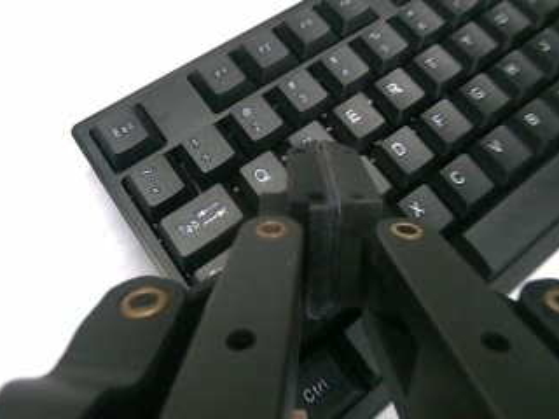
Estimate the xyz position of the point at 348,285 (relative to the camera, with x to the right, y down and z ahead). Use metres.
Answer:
(0.016, 0.018, 0.087)

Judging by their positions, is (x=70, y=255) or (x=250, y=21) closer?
(x=70, y=255)

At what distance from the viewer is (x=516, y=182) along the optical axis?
125 millimetres

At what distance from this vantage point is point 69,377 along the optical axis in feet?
0.164

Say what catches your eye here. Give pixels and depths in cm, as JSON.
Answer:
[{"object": "keyboard", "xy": [446, 105], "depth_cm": 12.8}]

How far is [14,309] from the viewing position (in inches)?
4.87

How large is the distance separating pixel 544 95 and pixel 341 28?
7.8 centimetres

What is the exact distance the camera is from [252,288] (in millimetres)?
62

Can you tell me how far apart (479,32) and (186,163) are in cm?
11.8

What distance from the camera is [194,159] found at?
12.0 centimetres

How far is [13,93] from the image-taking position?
0.495 ft

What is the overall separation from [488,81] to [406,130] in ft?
0.126

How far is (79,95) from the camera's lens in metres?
0.151

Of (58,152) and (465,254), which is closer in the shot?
(465,254)

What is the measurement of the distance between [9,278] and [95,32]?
0.343ft

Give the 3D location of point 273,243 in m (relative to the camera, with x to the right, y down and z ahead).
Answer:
(-0.001, 0.007, 0.074)

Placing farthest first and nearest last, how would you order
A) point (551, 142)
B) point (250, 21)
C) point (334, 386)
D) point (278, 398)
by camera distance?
point (250, 21) → point (551, 142) → point (334, 386) → point (278, 398)

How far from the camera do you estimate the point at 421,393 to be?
6.1cm
